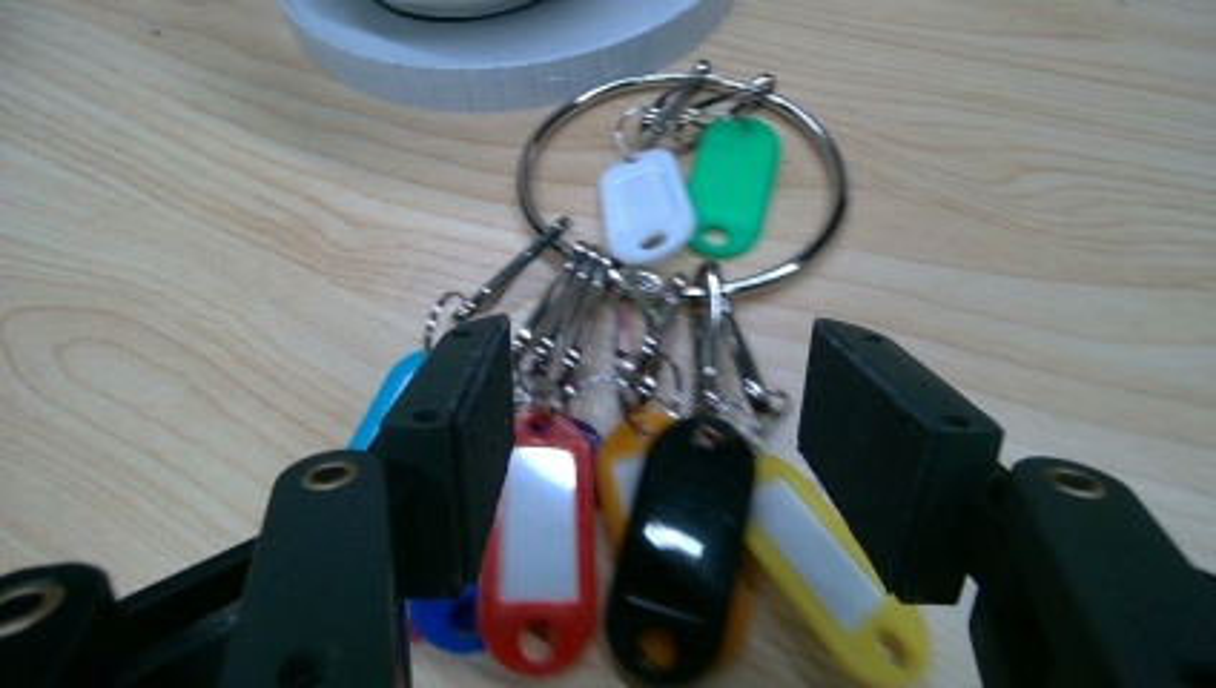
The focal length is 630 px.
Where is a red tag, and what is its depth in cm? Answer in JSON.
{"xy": [537, 540], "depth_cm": 11.3}
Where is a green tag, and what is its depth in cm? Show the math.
Pixel: (735, 179)
Opposite edges: (688, 179), (770, 195)
Size in pixels = √((770 − 688)² + (195 − 179)²) = 84 px
Physical size ≈ 2.2 cm
Distance = focal length × physical size ÷ size in pixels = 630 × 2.2 ÷ 84 = 16.5 cm
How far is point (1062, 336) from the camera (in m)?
0.143
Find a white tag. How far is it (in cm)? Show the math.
Pixel: (649, 207)
Opposite edges: (604, 220), (687, 195)
Size in pixels = √((687 − 604)² + (220 − 195)²) = 87 px
Physical size ≈ 2.2 cm
Distance = focal length × physical size ÷ size in pixels = 630 × 2.2 ÷ 87 = 15.9 cm
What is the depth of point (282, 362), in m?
0.149
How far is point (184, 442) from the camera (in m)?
0.139
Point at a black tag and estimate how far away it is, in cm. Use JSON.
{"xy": [675, 528], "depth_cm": 11.0}
